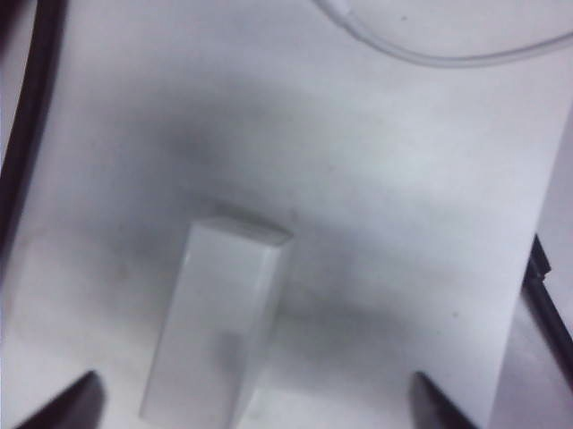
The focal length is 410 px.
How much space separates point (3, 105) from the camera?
7.35 inches

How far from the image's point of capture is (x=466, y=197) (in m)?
0.16

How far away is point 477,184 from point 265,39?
0.10 meters

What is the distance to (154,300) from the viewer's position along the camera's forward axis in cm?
18.3

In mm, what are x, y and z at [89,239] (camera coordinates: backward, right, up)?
(-186, -93, -11)

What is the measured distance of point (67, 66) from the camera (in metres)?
0.18

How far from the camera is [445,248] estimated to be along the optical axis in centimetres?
16.4

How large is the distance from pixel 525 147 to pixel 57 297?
0.21m

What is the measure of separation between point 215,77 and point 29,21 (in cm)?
8.8

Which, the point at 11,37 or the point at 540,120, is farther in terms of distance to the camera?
the point at 11,37

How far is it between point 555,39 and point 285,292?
0.14 meters

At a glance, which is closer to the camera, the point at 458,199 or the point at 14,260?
the point at 458,199

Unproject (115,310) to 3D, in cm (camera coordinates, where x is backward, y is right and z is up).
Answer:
(-18.6, -8.1, -4.3)

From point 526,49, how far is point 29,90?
202mm

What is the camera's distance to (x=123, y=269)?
18.4 centimetres

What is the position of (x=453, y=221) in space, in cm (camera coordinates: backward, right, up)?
(-16.3, 6.4, -0.2)

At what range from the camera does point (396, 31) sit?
0.532ft

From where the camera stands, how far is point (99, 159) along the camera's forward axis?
7.19 inches

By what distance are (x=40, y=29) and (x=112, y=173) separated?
6.5 centimetres

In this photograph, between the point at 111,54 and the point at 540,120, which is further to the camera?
the point at 111,54

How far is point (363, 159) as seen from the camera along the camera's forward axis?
0.546ft
